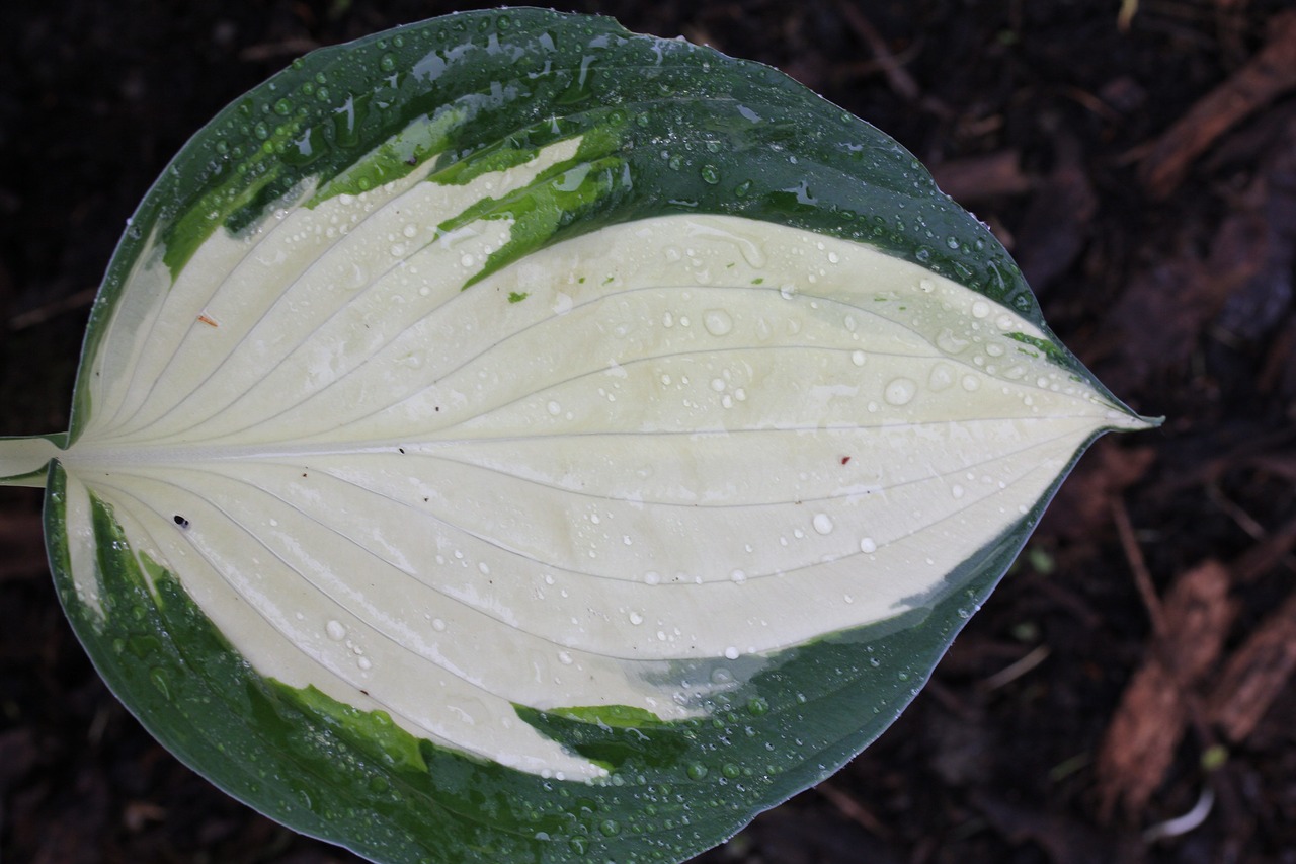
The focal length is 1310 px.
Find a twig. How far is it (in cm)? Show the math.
Location: (1139, 569)
Edge pixels: (1115, 499), (1164, 641)
Apparent size = √((1164 - 1115)² + (641 - 499)²) = 150 px
Physical size ≈ 2.6 cm
Distance = focal length × physical size / apparent size = 1310 × 2.6 / 150 = 22.7 cm
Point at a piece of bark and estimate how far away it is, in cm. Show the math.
Location: (1164, 691)
Edge pixels: (1107, 817), (1218, 563)
Apparent size = √((1218 - 1107)² + (817 - 563)²) = 277 px
Physical size ≈ 4.8 cm
Distance = focal length × physical size / apparent size = 1310 × 4.8 / 277 = 22.7 cm
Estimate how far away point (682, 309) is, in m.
0.145
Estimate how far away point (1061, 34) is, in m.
0.223
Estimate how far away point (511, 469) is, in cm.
14.6
